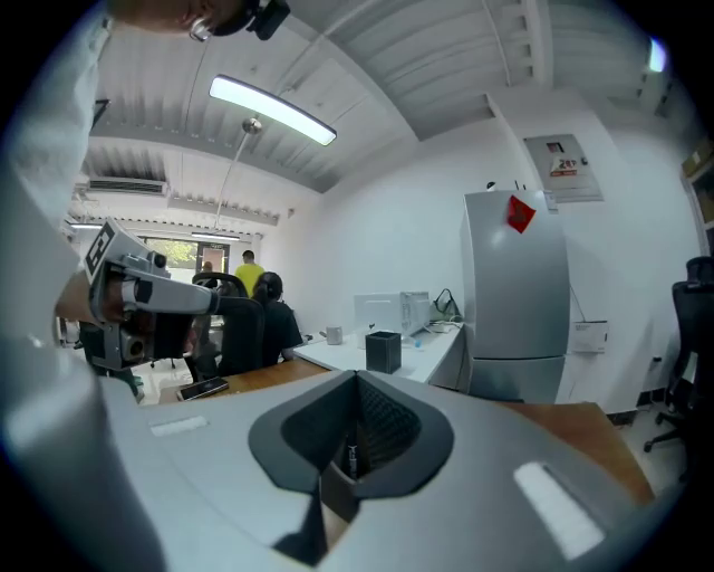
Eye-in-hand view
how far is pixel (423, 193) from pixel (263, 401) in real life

191.2 cm.

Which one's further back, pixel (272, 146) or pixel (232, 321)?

Pixel (272, 146).

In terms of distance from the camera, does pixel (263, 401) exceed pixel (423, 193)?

Nope.

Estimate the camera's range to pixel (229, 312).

59.8 cm.

